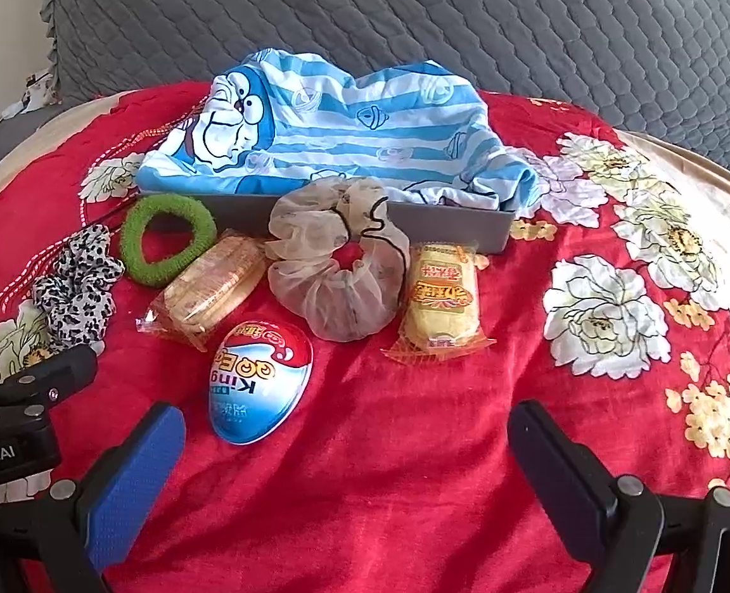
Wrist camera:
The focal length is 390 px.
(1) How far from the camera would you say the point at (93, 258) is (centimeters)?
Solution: Estimated at 22.7 centimeters.
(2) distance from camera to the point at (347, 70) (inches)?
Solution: 23.9 inches or so.
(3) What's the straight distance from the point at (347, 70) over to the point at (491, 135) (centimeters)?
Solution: Around 41.1 centimeters.
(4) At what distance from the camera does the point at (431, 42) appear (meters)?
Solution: It's 0.570 meters away.
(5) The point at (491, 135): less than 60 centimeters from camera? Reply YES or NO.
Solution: YES
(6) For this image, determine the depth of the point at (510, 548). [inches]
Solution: 5.5 inches, roughly.
